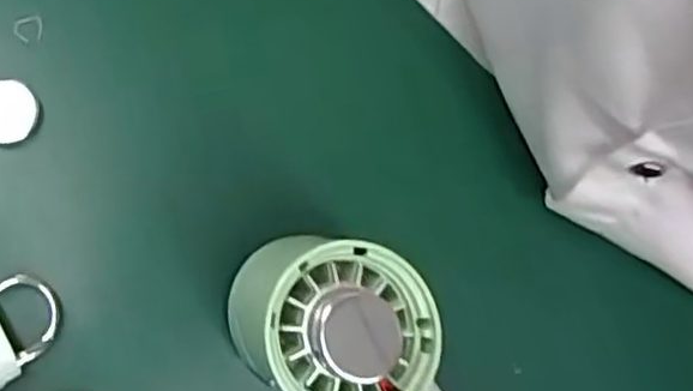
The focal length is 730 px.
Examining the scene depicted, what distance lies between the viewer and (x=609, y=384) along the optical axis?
0.404 meters

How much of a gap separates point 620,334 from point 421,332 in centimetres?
14.4

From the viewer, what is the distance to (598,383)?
0.400 metres

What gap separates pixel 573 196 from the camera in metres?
0.341

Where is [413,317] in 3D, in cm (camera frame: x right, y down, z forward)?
(2.0, 4.2, 29.2)

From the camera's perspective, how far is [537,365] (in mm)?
387

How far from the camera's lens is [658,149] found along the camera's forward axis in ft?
1.005

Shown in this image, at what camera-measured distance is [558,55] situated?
302mm

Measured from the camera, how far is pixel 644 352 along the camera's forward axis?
16.00 inches

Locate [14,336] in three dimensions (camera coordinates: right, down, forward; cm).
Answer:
(-13.5, 5.9, 28.8)

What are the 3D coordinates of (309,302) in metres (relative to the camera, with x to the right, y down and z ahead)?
(-0.016, 0.038, 0.280)

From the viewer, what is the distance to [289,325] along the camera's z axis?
0.278 meters

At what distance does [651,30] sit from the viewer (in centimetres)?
26.8
